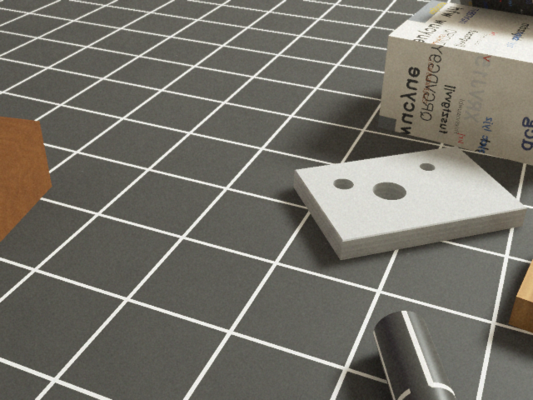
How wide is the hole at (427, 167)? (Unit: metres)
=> 0.007
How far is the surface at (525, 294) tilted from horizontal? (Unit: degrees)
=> 1
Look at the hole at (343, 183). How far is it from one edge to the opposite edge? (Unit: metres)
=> 0.010
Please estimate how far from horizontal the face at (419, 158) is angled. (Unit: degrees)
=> 0
